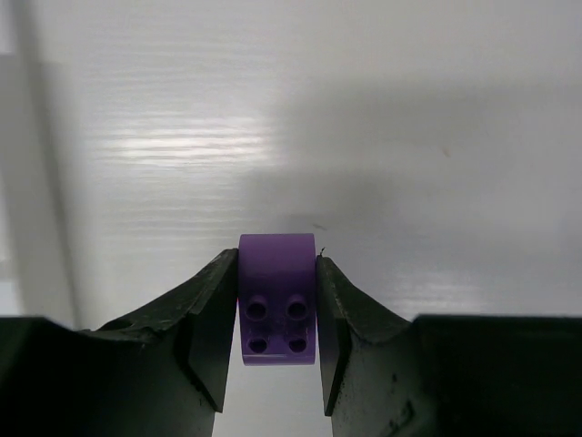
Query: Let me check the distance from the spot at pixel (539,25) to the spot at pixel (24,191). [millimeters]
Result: approx 266 mm
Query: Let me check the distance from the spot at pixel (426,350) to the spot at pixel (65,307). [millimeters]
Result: approx 220 mm
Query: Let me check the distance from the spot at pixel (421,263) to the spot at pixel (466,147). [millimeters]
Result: approx 67 mm
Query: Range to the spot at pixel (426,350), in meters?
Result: That's 0.037 m.
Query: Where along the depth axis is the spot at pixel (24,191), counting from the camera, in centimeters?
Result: Estimated at 17.4 cm.
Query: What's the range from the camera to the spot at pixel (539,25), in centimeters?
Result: 17.4 cm, roughly.
